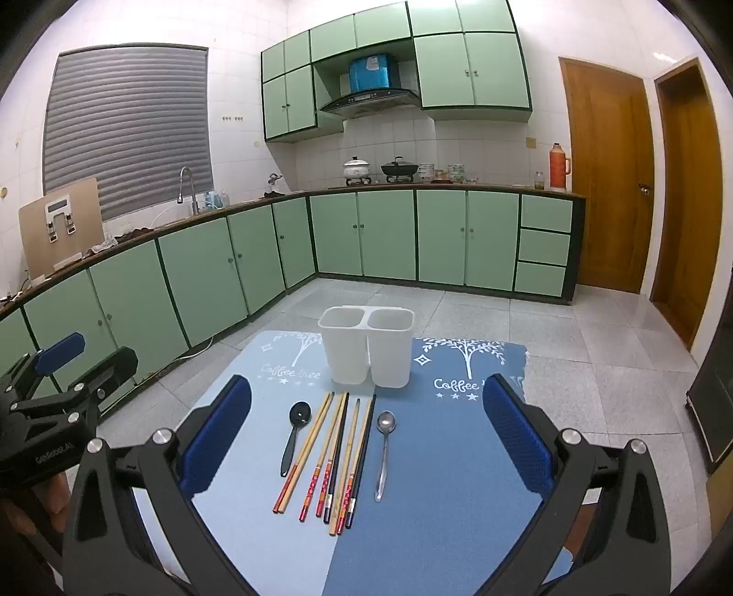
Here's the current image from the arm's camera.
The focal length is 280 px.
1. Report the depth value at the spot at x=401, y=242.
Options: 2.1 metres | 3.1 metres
2.1 metres
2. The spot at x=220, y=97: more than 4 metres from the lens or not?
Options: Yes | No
No
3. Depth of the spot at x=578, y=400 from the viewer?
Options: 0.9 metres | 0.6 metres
0.9 metres
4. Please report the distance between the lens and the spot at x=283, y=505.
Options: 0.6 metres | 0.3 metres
0.3 metres
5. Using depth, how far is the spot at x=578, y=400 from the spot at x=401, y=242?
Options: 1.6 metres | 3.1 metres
1.6 metres
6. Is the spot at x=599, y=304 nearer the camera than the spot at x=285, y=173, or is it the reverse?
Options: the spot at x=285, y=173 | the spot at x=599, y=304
the spot at x=599, y=304
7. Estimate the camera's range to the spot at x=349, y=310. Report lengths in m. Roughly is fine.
0.5 metres
